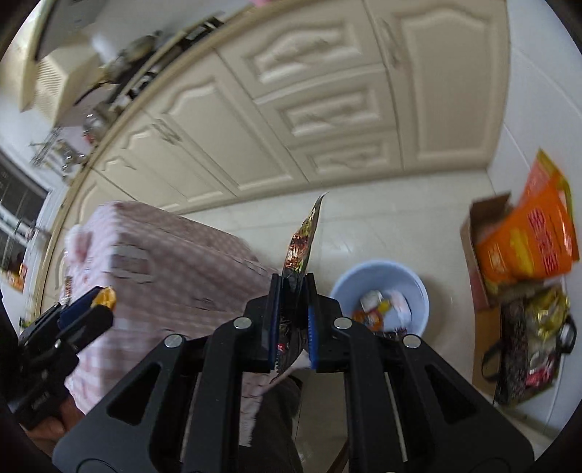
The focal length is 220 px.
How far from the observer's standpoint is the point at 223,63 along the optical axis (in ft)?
1.614

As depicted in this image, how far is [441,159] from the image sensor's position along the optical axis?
0.694 metres

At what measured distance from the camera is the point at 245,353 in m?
0.071

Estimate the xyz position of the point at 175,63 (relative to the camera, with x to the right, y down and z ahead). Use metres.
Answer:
(-0.354, -0.486, 0.476)

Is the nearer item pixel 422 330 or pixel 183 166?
pixel 422 330

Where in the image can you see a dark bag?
(535, 342)

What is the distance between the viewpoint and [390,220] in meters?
0.821

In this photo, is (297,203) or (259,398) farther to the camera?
(297,203)

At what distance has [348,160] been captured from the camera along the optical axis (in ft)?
2.652

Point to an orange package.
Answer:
[531,233]

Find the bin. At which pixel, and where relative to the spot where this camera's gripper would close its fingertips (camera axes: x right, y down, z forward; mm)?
[378, 277], offset (242, 111, 459)

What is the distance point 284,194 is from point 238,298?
0.746m

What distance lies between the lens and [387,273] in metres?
0.555

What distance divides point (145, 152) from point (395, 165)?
111.0cm

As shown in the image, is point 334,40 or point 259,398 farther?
point 334,40

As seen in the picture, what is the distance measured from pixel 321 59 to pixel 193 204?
43.91 inches

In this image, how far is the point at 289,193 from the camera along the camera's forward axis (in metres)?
1.080

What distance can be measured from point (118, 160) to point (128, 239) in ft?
3.459

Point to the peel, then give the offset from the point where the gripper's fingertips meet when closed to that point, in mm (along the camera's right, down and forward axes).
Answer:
[106, 297], offset (-144, 19, -9)

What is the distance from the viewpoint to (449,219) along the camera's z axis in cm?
70.7

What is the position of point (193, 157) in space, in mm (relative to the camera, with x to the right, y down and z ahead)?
(-436, -295, 889)

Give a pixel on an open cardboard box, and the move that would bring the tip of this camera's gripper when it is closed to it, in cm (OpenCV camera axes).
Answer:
[472, 258], offset (52.6, 6.2, 36.6)
